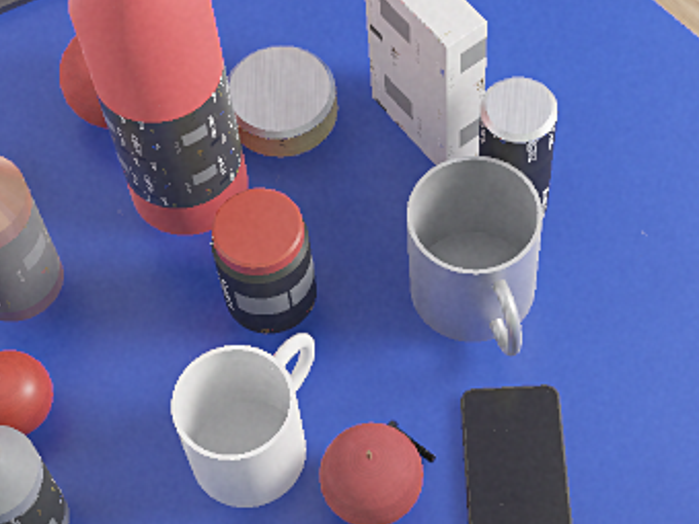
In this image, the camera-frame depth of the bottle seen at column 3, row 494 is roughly 100.2 cm.
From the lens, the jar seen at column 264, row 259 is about 106.9 cm away.
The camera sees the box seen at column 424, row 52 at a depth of 110.2 cm.
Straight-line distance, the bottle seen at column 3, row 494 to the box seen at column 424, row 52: 40.2 cm.
